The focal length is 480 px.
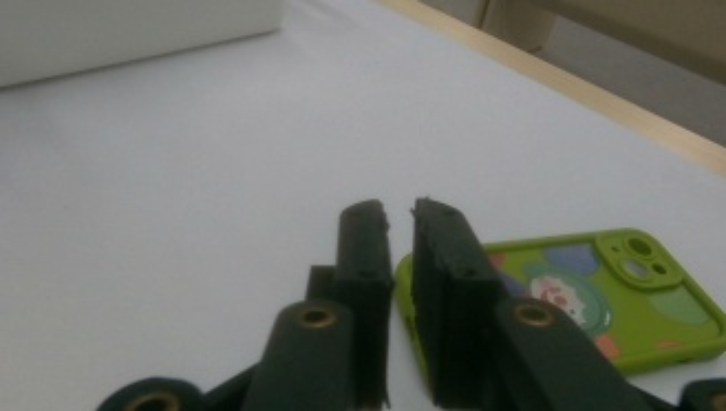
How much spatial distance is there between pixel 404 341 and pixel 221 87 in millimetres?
228

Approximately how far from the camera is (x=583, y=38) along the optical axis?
2.340m

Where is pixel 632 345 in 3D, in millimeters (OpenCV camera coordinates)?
(119, 62, 213)

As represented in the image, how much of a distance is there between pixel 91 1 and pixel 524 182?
0.300 meters

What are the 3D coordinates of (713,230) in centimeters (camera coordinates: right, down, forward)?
(21.8, 1.6, 30.0)

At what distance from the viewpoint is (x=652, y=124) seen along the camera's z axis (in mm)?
429

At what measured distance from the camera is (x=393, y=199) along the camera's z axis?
28.2 centimetres

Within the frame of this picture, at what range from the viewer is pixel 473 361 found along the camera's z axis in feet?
0.244

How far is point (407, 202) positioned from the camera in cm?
28.1

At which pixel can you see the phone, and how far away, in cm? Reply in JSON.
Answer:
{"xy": [603, 301], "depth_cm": 23.0}

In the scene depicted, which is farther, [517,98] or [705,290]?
[517,98]

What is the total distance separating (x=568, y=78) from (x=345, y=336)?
477 millimetres

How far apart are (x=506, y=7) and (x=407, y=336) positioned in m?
1.920

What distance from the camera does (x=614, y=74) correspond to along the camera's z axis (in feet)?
7.210

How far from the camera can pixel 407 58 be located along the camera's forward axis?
1.372 ft

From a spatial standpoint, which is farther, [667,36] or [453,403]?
[667,36]

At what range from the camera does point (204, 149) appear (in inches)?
11.42

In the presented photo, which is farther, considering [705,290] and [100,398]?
[705,290]
